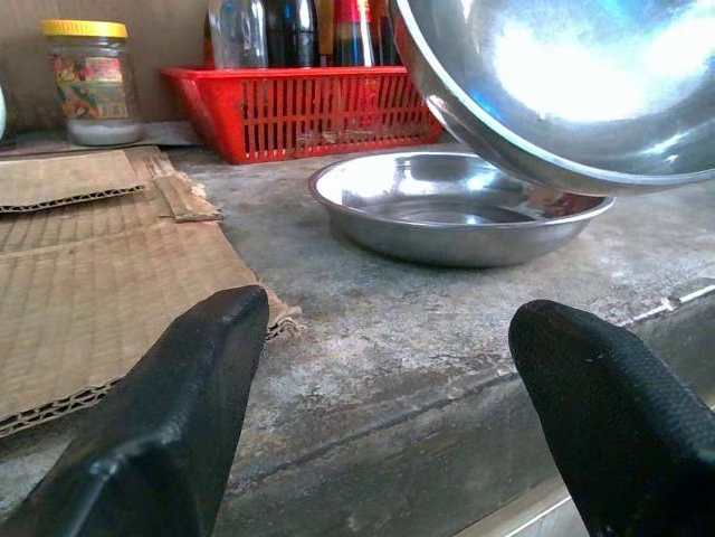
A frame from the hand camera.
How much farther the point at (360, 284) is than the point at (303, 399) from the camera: 7 centimeters.
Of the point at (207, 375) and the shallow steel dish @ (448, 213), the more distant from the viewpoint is the shallow steel dish @ (448, 213).
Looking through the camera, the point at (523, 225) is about 19 centimeters away.
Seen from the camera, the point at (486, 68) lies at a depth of 18 centimeters.
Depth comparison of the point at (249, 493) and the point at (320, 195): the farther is the point at (320, 195).
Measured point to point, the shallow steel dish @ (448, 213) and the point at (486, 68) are 12 centimeters apart.
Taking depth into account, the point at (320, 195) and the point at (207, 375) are 17 centimeters apart.
